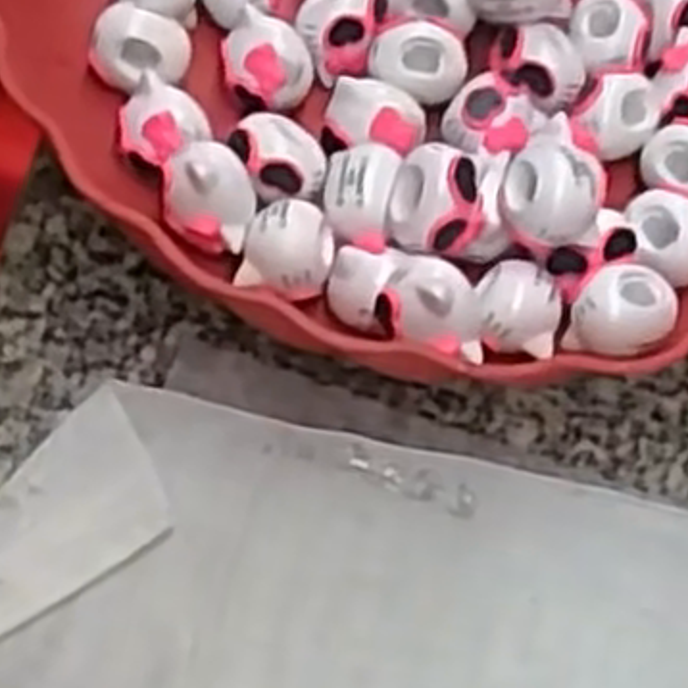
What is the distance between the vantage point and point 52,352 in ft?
1.103

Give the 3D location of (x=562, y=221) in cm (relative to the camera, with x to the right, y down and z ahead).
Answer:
(5.1, -2.9, 33.8)

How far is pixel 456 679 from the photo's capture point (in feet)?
1.010

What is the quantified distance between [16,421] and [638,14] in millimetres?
200

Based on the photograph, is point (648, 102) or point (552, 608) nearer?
point (552, 608)

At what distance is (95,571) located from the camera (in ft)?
1.003

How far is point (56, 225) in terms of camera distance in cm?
35.4

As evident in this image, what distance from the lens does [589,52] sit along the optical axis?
388 mm

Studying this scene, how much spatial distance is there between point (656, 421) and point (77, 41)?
0.178 m

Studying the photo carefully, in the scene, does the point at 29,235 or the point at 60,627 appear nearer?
the point at 60,627

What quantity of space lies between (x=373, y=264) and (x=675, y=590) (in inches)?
3.96

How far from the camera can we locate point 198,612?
0.998ft

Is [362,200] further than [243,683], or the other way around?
[362,200]

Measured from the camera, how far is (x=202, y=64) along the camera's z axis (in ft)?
1.268

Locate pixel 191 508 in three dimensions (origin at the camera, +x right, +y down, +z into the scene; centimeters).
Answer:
(-3.4, 3.7, 31.5)

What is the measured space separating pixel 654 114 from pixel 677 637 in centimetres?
13.9

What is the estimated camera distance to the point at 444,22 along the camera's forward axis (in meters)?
0.382

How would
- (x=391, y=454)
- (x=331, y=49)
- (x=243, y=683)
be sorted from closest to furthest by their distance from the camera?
(x=243, y=683)
(x=391, y=454)
(x=331, y=49)

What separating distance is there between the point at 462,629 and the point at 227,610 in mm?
52

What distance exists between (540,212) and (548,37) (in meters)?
0.068

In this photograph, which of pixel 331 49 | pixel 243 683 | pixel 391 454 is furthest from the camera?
pixel 331 49

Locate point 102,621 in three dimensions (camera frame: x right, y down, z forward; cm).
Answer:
(-5.2, 6.0, 30.1)

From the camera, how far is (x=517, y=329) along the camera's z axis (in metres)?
0.333
